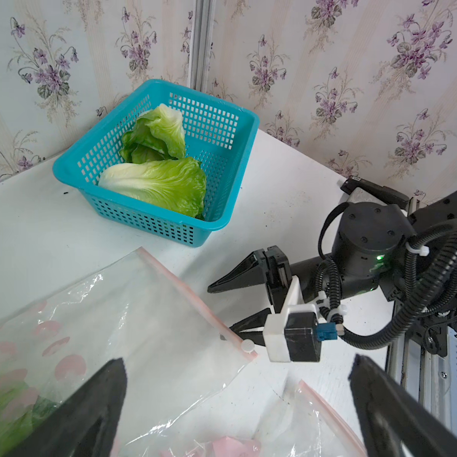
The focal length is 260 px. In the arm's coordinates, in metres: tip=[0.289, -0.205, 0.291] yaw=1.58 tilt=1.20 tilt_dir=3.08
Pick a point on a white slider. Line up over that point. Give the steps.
White slider: pixel (248, 345)
Where the gripper would land: (196, 435)
Offset right in the image ≈ 0.051 m
Offset up in the image ≈ 0.080 m
Image right, in the arm's axes = (cos(yaw), sin(yaw)) = (cos(1.58), sin(1.58)) = (-0.009, 1.000)
Image up, in the arm's axes = (-sin(yaw), cos(yaw)) = (-1.000, -0.009)
Move = offset right × image right + offset up × image up = 0.051 × (-0.009, 1.000) + 0.080 × (-1.000, -0.009) = (-0.080, 0.050) m
New position = tip + move = (0.289, -0.205) + (-0.080, 0.050) = (0.209, -0.155) m
Length of the move = √((-0.080)² + 0.050²) = 0.094 m
Already lined up (within 0.02 m)? 0.094 ≥ 0.02, so no
